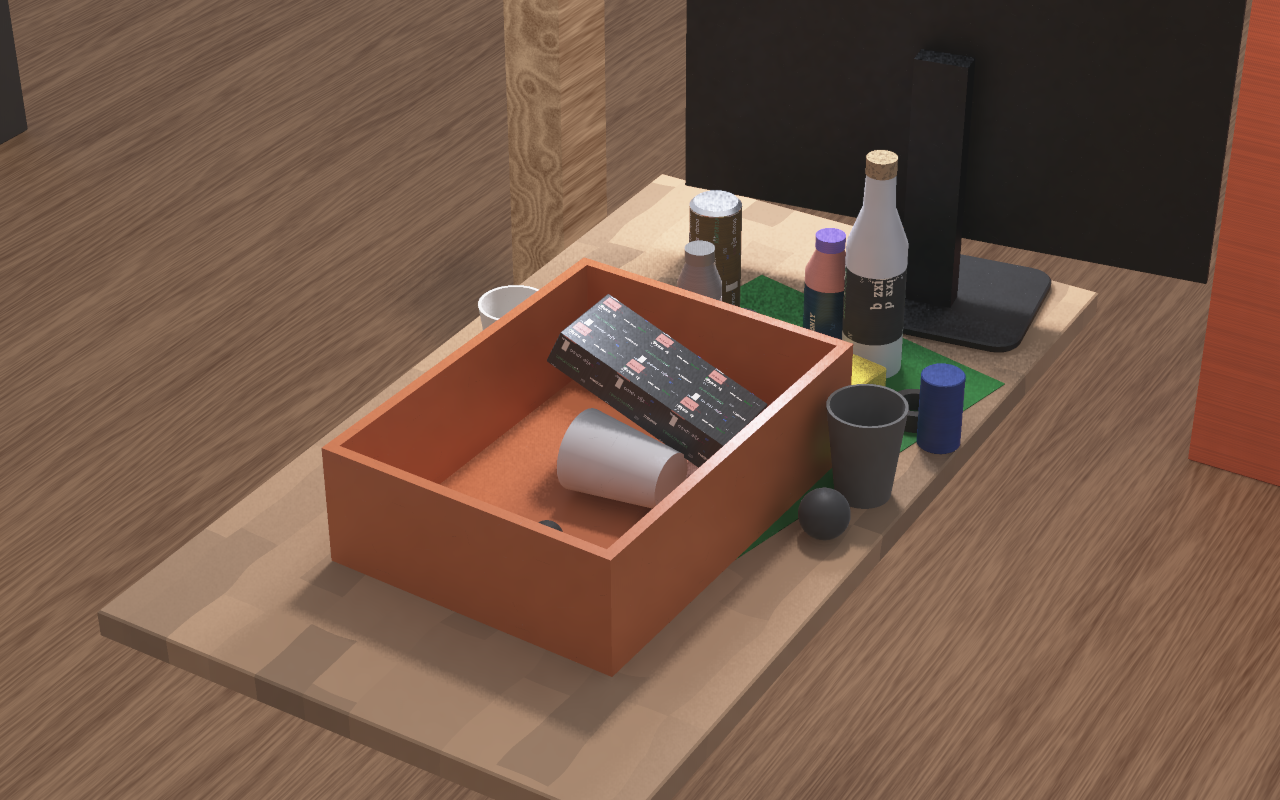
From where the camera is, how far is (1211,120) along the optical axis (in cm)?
232.9

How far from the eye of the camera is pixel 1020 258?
4472mm

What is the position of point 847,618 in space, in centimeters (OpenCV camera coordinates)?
(30.3, 31.9, 356.9)

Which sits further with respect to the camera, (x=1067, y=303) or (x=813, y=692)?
(x=813, y=692)

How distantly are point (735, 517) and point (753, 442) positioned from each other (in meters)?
0.07

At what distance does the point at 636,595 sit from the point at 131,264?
8.682 feet

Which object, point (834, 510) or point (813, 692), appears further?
point (813, 692)

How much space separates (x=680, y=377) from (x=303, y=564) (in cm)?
38.0

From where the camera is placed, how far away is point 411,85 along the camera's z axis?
510.5 centimetres

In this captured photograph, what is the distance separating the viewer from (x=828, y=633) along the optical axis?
354.0cm

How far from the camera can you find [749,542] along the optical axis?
218.2 centimetres

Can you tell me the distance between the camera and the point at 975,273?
8.456 ft

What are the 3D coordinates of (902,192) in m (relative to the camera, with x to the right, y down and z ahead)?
(0.269, -0.212, 2.501)

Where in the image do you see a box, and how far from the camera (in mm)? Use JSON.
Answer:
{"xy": [654, 380], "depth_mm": 2211}

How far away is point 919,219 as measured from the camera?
247.9 centimetres

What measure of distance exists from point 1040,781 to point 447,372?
137.7cm

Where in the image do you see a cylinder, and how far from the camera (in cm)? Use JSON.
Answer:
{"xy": [940, 408], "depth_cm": 227.8}

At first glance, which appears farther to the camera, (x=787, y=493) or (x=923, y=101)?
(x=923, y=101)

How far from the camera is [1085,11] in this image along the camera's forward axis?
232.4 centimetres
